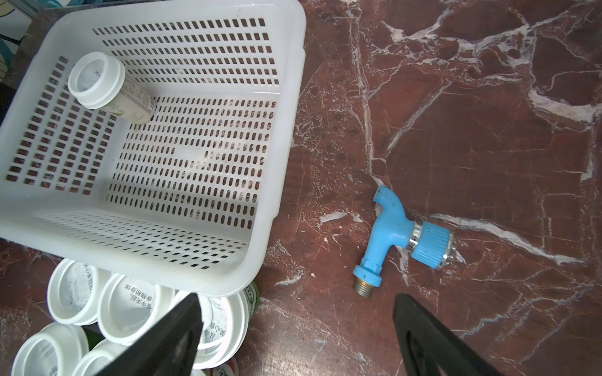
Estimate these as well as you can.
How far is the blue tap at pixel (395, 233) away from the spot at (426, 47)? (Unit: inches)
9.3 in.
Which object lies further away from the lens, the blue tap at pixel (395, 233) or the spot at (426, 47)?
The spot at (426, 47).
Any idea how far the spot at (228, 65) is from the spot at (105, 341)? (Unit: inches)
12.3 in.
